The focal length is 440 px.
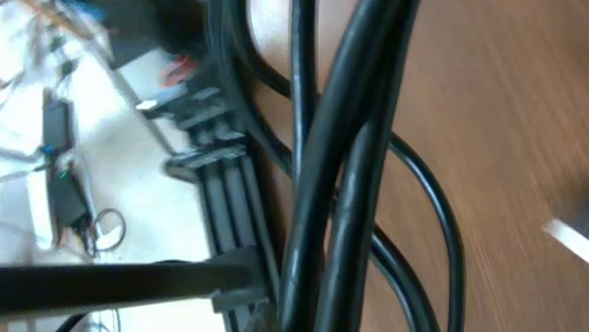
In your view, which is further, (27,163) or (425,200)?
(27,163)

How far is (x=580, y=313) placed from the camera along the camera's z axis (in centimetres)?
30.0

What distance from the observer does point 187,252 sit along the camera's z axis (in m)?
1.437

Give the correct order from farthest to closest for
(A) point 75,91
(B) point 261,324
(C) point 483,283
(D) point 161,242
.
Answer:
1. (A) point 75,91
2. (D) point 161,242
3. (C) point 483,283
4. (B) point 261,324

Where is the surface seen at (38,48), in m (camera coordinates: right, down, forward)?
(-1.114, -0.513, 1.948)

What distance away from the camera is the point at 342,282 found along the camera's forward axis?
72 mm

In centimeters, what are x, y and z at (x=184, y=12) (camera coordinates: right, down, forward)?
(-9.9, -13.8, 40.0)

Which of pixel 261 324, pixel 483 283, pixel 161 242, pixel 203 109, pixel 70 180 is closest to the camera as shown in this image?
pixel 261 324

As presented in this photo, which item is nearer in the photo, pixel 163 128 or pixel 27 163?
pixel 163 128

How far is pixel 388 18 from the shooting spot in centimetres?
6.9

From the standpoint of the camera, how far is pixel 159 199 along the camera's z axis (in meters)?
1.522

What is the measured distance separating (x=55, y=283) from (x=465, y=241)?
27.7cm

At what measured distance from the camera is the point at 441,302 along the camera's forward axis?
33.8 cm

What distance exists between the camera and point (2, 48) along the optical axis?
6.707ft

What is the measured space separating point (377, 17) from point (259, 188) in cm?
33.5

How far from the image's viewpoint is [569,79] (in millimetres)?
333

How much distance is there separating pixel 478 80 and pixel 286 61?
0.176 meters

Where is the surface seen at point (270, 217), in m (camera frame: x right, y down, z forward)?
(-0.022, 0.046, 0.399)

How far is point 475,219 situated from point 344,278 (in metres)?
0.298

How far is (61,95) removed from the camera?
1816 millimetres

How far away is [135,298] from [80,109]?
1.704 metres

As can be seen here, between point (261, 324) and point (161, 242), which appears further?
point (161, 242)
